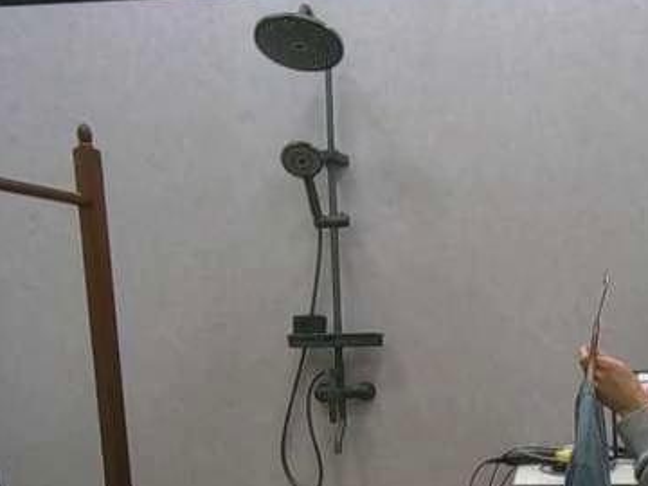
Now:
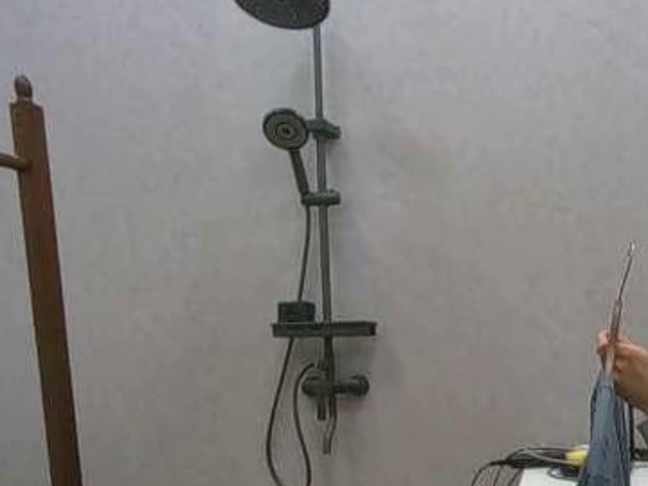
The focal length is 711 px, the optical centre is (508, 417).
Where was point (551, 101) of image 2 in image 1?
[541, 134]
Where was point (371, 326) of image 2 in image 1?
[378, 337]
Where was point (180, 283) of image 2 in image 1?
[202, 298]
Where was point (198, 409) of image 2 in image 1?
[218, 414]
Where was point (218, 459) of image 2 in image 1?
[237, 460]
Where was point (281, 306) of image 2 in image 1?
[296, 319]
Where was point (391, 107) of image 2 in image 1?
[396, 138]
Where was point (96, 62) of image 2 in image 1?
[125, 96]
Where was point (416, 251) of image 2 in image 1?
[419, 269]
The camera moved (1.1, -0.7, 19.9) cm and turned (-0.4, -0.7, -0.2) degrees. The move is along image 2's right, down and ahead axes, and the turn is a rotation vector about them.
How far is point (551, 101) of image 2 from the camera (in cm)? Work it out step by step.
Same point in image 1: (541, 134)
Lens distortion: small
With the camera's turn undone = (541, 134) rotated by (0.4, 0.7, 0.2) degrees = (551, 128)
Parallax in y = 128 - 101 = 27 px
Pixels from centre = 128 - 417 = -289 px
Depth = (focal length * move down - pixels from centre * move ahead) / parallax = (711 * (-0.7) - (-289) * 19.9) / 27 = (-497.7 - (-5751.1)) / 27 = 5253.4 / 27 = 194.6 cm
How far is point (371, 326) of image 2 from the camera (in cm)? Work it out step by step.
Same point in image 1: (378, 337)
Lens distortion: small
With the camera's turn undone = (378, 337) rotated by (0.4, 0.7, 0.2) degrees = (387, 332)
Parallax in x = 387 - 371 = 16 px
Pixels from centre = 387 - 508 = -121 px
Depth = (focal length * move right - pixels from centre * move ahead) / parallax = (711 * 1.1 - (-121) * 19.9) / 16 = (782.1 - (-2407.9)) / 16 = 3190 / 16 = 199.4 cm
